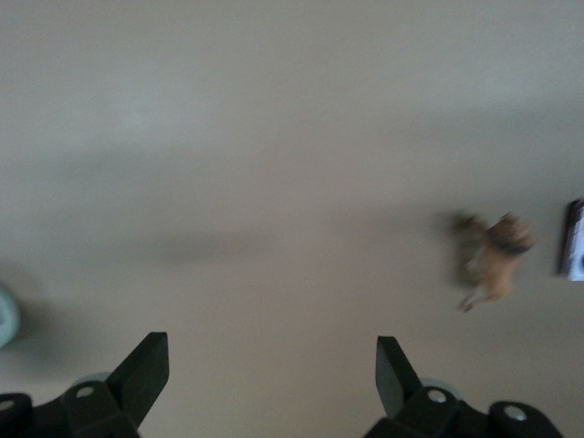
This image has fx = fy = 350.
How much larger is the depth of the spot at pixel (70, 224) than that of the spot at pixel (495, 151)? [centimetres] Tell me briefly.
by 5.5 cm
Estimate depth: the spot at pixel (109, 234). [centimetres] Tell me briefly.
Depth: 41.4 cm.
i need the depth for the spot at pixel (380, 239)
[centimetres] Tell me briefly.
39.4 cm.
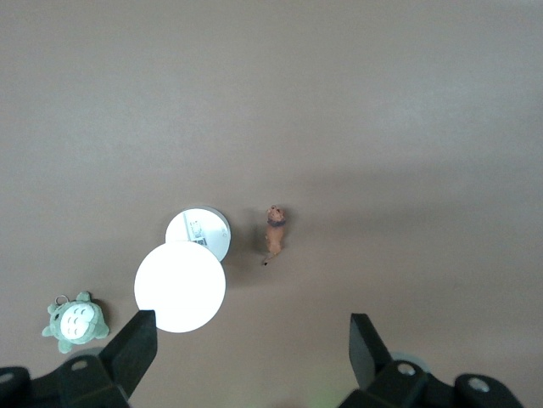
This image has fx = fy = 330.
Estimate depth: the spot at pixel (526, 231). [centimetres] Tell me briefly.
Depth: 68.8 cm.
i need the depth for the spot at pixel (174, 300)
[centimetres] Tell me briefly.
42.6 cm.
